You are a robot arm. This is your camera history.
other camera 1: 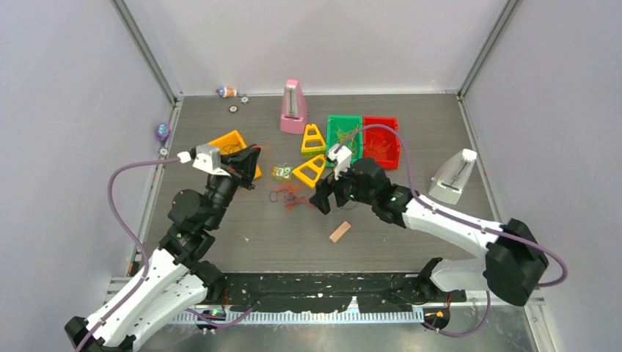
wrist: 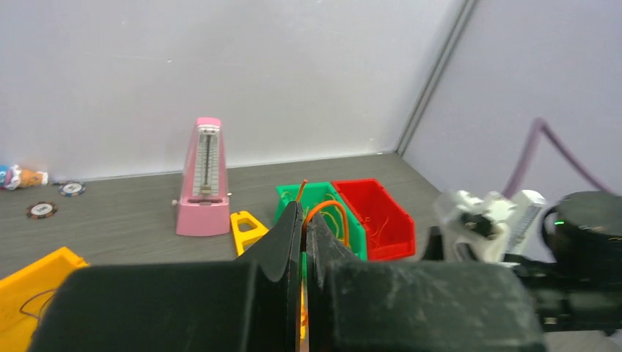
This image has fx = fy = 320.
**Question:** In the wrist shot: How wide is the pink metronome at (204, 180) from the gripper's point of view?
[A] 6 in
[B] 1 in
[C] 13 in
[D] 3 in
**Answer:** [D] 3 in

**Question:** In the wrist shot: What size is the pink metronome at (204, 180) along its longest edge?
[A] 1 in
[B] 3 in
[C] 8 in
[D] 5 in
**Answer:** [C] 8 in

